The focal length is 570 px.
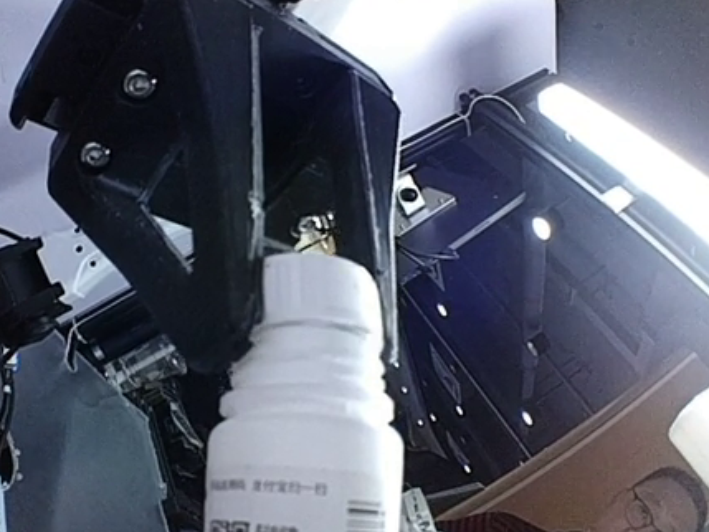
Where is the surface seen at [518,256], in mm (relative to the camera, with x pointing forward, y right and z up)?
(4372, 1295, 67)

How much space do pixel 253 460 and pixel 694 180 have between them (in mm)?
633

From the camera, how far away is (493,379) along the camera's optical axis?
5143mm

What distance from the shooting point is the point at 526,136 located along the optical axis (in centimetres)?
75.5

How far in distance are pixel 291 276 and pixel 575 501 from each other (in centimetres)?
233.1

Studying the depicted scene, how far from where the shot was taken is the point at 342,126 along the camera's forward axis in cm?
13.5

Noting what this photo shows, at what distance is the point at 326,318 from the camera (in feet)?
0.294

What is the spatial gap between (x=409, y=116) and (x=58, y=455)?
2.196 ft

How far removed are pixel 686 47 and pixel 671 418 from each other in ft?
5.280

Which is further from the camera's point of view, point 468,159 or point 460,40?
point 468,159

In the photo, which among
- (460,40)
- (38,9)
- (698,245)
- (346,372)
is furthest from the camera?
(460,40)

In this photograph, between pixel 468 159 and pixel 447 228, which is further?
pixel 468 159

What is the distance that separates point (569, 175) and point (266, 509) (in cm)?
69.5

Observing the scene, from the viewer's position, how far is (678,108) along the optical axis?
225.8cm

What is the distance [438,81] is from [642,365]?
3454 mm

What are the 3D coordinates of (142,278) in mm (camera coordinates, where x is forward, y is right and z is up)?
(105, -41, -3)

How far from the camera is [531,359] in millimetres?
4556

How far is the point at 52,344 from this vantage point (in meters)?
0.713

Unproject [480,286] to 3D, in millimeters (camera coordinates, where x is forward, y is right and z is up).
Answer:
(4973, 1118, -185)

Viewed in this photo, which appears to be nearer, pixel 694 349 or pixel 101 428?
pixel 101 428

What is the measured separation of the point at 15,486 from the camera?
45.4cm

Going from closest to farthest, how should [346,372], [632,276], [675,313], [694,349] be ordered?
[346,372], [694,349], [675,313], [632,276]

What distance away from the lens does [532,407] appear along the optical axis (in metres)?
4.711
